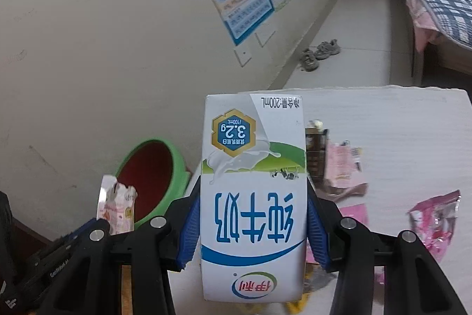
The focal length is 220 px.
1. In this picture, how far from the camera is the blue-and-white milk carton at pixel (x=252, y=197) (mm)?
91 millimeters
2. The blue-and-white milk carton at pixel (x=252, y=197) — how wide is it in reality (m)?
0.049 meters
